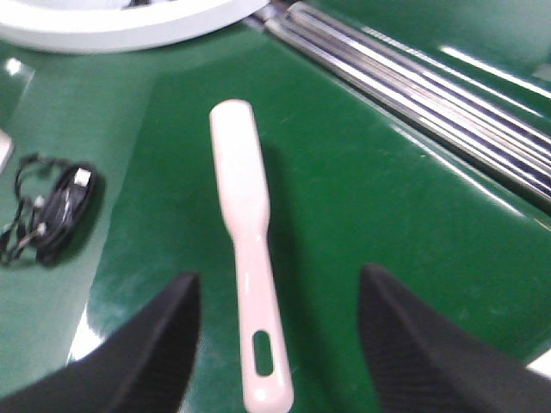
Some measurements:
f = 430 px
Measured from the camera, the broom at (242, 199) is 32.2cm away.
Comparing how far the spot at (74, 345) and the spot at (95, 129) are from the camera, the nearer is the spot at (74, 345).
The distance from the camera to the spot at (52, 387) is 6.6cm.
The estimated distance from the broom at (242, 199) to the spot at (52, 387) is 25.8cm.
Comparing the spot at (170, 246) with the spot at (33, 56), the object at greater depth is the spot at (33, 56).
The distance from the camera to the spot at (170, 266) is 36.1cm.
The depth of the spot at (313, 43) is 54.2cm.
